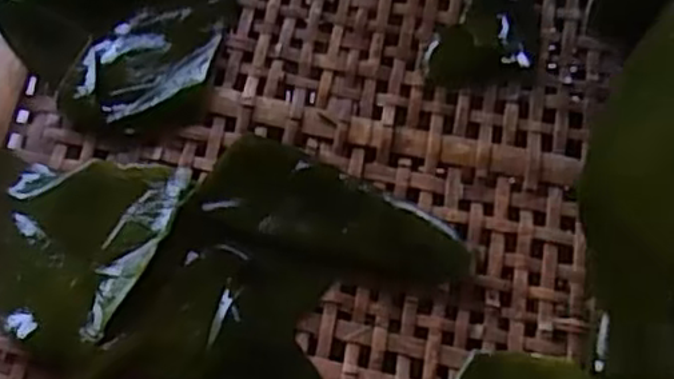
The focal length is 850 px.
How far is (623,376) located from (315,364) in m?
0.191

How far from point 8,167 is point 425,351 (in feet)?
1.029

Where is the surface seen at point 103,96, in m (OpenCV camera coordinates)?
(-0.170, -0.068, 0.599)

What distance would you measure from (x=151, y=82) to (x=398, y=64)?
0.617 ft

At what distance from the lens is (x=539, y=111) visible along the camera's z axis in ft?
2.160

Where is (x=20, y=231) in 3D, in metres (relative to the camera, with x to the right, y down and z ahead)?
(-0.219, 0.029, 0.562)

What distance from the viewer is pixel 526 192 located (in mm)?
632

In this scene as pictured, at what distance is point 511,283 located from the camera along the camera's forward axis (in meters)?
0.605

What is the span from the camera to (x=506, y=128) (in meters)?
0.649

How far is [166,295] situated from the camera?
1.839 ft

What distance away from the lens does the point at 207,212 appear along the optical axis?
0.577m

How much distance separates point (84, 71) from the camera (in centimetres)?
59.9

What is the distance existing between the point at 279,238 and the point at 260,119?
0.326 feet

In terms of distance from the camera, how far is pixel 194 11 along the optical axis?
2.155 feet

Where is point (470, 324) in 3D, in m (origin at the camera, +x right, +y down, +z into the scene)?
(0.086, 0.090, 0.589)

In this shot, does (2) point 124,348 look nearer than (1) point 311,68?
Yes

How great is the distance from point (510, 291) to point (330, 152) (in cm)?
15.6

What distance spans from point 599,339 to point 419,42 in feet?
0.820

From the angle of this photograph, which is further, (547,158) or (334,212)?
(547,158)

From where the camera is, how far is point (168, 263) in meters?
0.566
